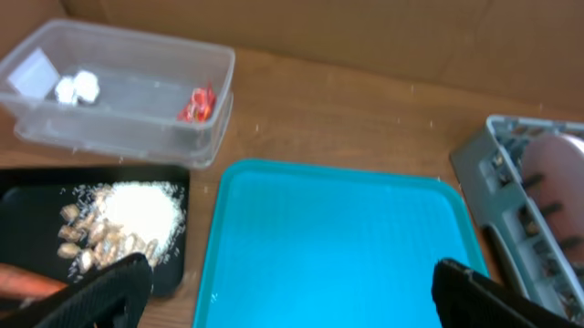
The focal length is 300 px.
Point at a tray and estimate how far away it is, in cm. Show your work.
Pixel: (331, 238)
Edge pixels: (208, 244), (477, 244)
Apparent size = 477 − 208 = 269 px
Real size ≈ 41.4 cm
Distance from the camera = focal length × real size ÷ apparent size = 300 × 41.4 ÷ 269 = 46.2 cm
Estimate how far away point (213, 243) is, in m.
0.414
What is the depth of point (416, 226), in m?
0.484
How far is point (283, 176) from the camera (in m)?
0.501
